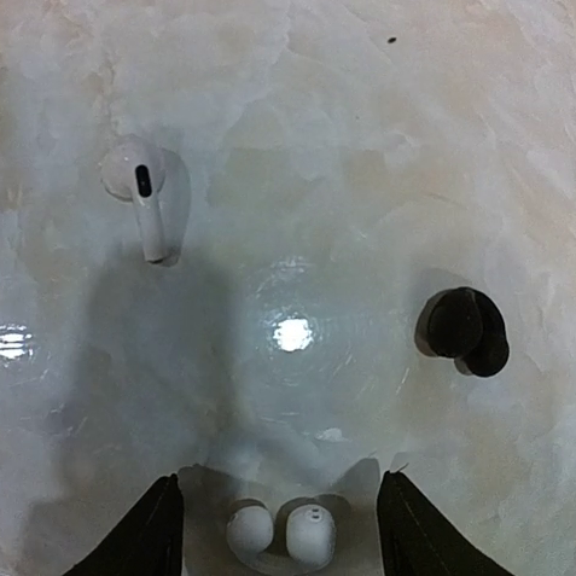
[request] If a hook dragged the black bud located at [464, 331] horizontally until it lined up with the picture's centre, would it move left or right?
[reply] left
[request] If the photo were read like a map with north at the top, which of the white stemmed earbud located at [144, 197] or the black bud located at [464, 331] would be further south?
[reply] the black bud
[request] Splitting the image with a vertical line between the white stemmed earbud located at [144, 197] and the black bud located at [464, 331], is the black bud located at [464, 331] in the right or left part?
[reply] right
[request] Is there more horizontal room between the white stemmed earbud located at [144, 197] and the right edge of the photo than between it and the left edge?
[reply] yes
